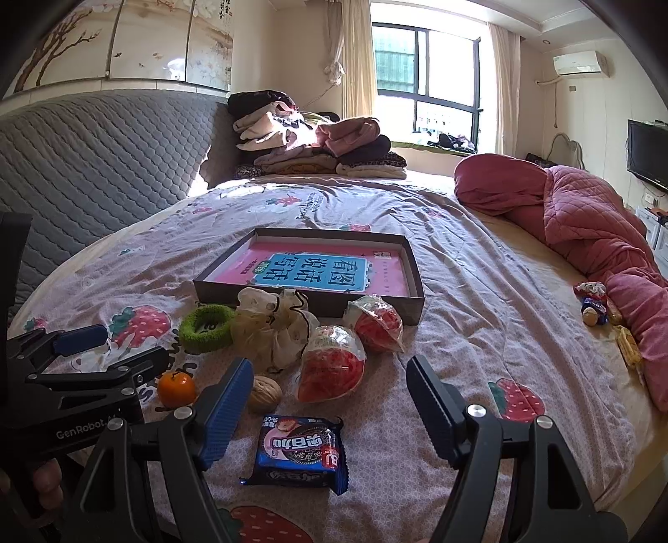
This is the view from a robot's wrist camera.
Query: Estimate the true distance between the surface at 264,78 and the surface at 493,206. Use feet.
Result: The distance separating the surface at 264,78 and the surface at 493,206 is roughly 8.4 feet.
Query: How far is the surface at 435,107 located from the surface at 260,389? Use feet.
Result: The distance from the surface at 435,107 to the surface at 260,389 is 12.8 feet.
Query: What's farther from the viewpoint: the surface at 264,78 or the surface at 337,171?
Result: From the camera's viewpoint, the farther of the surface at 264,78 and the surface at 337,171 is the surface at 264,78.
